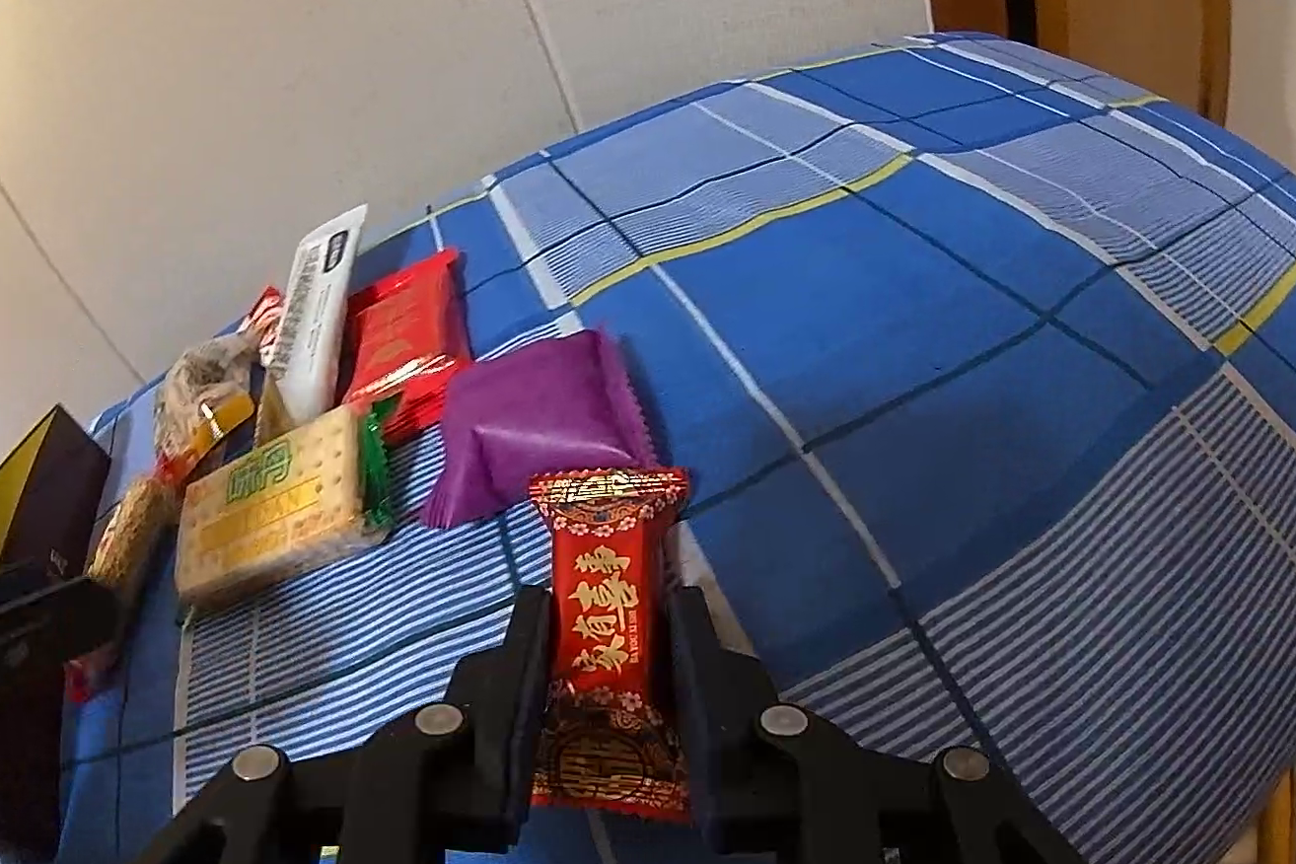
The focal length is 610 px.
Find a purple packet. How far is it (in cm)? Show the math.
Position in the image: (547, 407)
Endpoints: (445, 449), (633, 392)
Size in pixels = √((633 − 445)² + (449 − 392)²) = 196 px
Real size ≈ 5.2 cm
Depth = focal length × real size ÷ size in pixels = 610 × 5.2 ÷ 196 = 16.2 cm
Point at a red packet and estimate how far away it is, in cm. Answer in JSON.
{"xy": [608, 741], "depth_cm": 10.1}
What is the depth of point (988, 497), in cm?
12.0
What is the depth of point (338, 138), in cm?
33.7
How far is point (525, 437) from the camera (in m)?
0.149
